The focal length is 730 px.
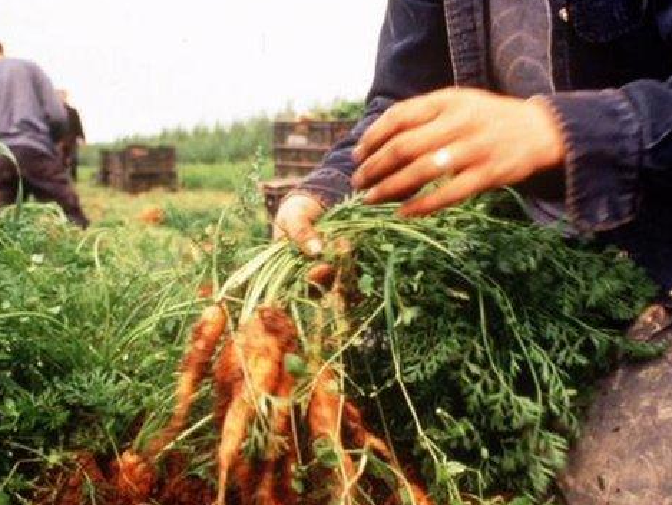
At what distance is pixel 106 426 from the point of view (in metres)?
1.36

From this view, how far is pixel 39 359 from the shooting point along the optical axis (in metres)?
1.43

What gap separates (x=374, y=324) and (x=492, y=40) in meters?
0.88

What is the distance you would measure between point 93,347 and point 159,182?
12.5 metres

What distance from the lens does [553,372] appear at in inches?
46.5

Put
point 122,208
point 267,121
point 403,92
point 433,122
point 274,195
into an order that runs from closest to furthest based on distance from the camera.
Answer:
point 433,122 < point 403,92 < point 274,195 < point 122,208 < point 267,121

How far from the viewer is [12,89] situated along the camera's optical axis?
6.20m

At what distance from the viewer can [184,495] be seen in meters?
1.35

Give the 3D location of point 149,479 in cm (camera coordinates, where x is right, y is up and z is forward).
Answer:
(-33, -40, 129)

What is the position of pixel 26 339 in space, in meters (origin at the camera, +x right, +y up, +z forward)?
(-0.59, -0.17, 1.40)

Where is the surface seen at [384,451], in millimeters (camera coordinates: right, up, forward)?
(82, -335, 1231)

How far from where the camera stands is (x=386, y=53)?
6.59ft

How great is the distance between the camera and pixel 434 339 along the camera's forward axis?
1226 mm

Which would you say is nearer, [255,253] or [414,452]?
[414,452]

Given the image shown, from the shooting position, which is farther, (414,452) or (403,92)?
(403,92)

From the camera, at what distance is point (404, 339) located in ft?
4.15

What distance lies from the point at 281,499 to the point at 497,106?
2.37 feet

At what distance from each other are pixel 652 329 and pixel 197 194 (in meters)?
12.2

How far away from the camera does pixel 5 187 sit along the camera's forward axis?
6.40m

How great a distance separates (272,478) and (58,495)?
440 mm

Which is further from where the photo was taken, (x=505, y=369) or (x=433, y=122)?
(x=505, y=369)

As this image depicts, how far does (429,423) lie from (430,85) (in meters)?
1.06

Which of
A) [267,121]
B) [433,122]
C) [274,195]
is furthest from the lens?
[267,121]
